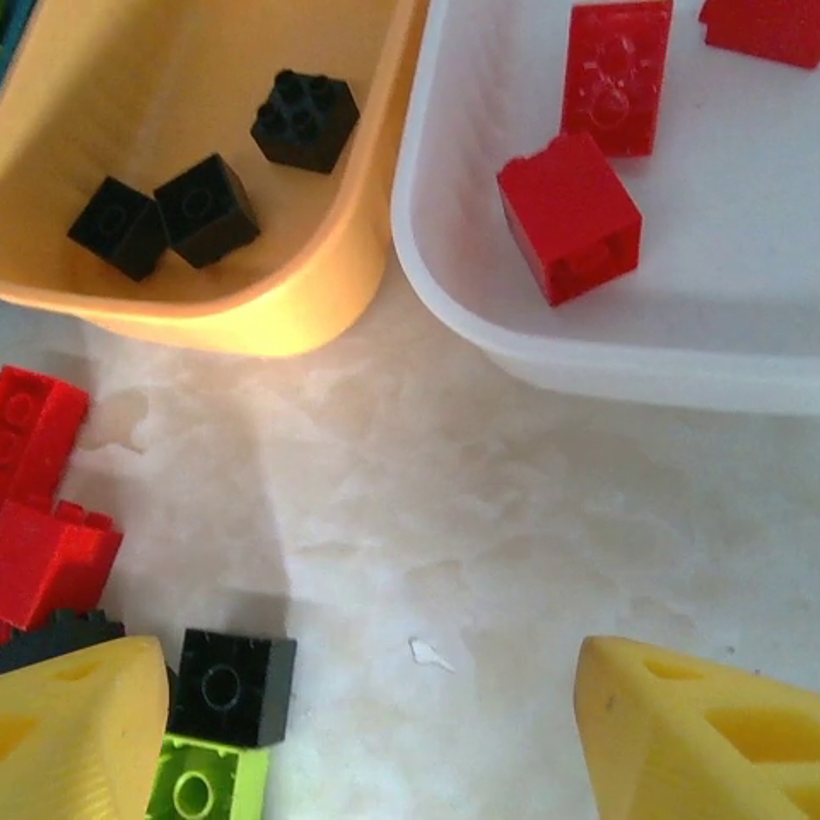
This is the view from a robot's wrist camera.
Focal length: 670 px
<question>Taking max over x of the image's centre point and the white plastic tub at x=767, y=303, which would be picked, the object or the centre?</question>
<answer>The object.</answer>
<question>If every pixel's y were replaced by height minus y, which side would the white plastic tub at x=767, y=303 land on, right or left?</question>
<answer>Right.</answer>
